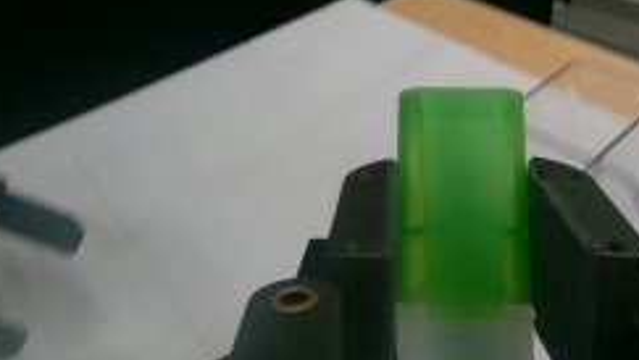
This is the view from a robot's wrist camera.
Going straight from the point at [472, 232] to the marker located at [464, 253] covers 0.4 cm.
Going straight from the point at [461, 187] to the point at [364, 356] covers 3.0 cm.
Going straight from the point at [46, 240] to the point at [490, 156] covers 30.1 cm.
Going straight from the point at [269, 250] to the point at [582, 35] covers 159.5 cm.
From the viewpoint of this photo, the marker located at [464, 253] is 8.7 cm away.
